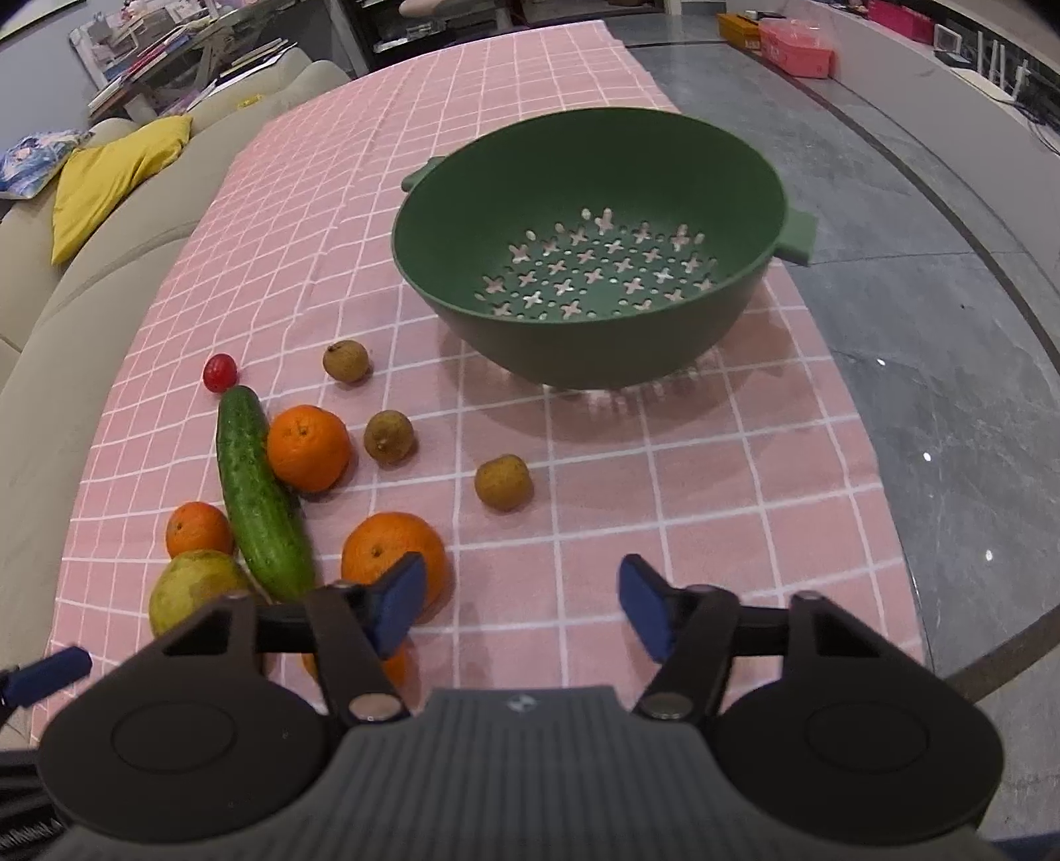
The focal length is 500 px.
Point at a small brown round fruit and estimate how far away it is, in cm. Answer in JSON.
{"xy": [502, 479], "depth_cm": 22.0}
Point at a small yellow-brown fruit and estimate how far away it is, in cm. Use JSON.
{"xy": [348, 363], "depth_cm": 28.3}
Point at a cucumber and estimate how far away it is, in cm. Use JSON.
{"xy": [266, 521], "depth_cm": 22.3}
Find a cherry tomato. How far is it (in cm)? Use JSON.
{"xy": [218, 375], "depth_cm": 31.8}
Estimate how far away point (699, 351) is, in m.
0.21
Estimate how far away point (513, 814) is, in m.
0.04
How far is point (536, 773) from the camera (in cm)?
4.5
